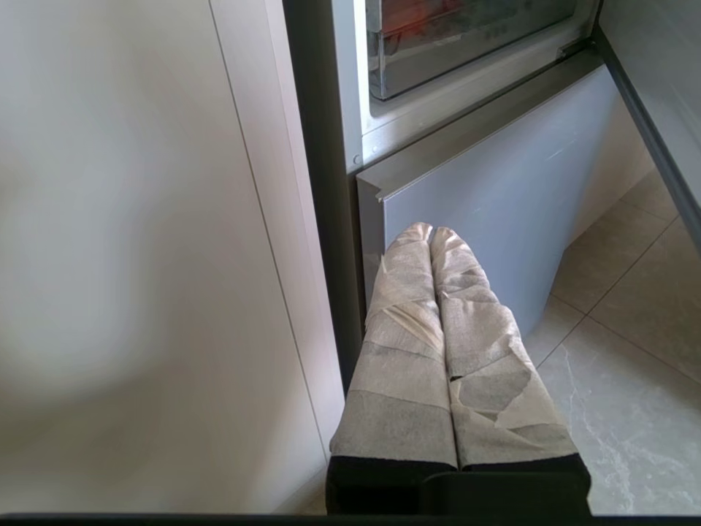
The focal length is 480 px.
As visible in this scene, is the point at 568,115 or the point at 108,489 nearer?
the point at 108,489

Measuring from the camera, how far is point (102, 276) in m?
0.443

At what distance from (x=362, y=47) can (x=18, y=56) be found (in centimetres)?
28.8

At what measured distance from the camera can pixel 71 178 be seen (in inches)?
14.98

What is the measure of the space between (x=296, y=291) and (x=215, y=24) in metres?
0.341

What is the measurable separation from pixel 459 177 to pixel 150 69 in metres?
0.382

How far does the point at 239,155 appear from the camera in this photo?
46.9cm

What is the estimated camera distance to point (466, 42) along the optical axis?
0.636 metres

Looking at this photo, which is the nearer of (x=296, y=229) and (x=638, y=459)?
(x=296, y=229)

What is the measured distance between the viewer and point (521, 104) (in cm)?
67.7

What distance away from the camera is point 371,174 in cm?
56.2

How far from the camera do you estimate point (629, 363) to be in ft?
4.158

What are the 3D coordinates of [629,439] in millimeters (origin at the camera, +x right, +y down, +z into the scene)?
(677, 430, 1121)

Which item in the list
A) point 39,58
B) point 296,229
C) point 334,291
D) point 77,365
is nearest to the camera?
point 39,58

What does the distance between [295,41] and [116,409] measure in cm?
43.0

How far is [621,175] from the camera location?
1477mm

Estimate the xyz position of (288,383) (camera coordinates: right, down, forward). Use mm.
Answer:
(-96, 184, 752)

